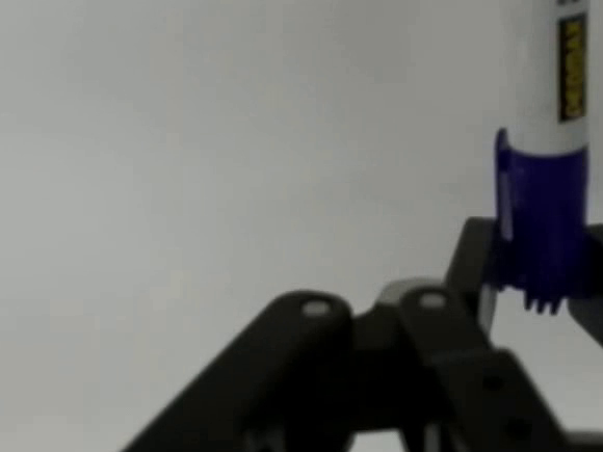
Prompt: Depth of the spot at (x=363, y=247) from the viewer?
Response: ~25.5 cm

Prompt: What's the camera depth reading for the spot at (x=356, y=1)?
Response: ~20.2 cm

Prompt: Determine the distance from the spot at (x=565, y=316) to the spot at (x=247, y=197).
Response: ~11.1 cm

Prompt: Measure the straight-line distance from the spot at (x=26, y=350) to the spot at (x=272, y=137).
Response: ~17.2 cm

Prompt: Range to the spot at (x=17, y=70)?
Response: ~25.2 cm

Prompt: How far into the scene is the spot at (x=247, y=197), counting from the camera?
Response: ~25.7 cm

